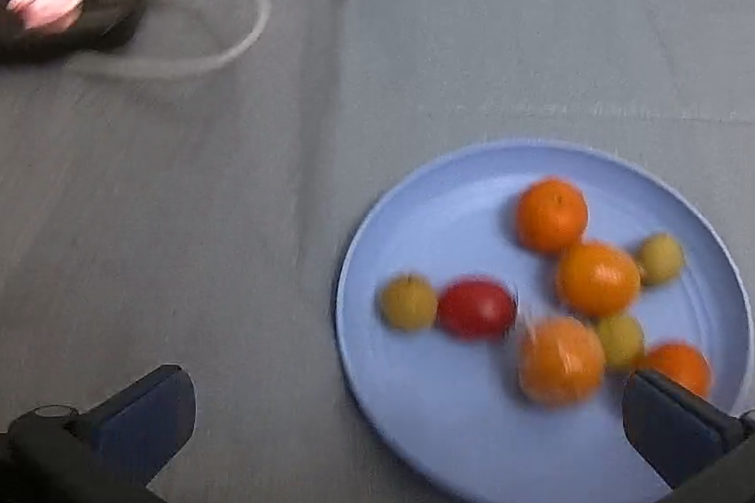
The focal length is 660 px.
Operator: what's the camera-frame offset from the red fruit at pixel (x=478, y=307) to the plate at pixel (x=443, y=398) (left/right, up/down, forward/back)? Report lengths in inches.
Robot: left 0.6, then down 1.6, then back 0.3
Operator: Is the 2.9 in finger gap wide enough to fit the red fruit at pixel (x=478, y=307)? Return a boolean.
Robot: True
